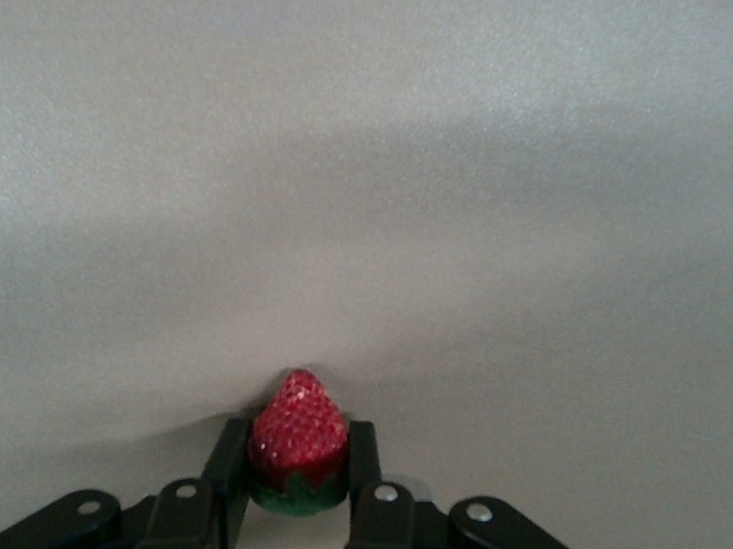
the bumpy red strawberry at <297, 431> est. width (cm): 3
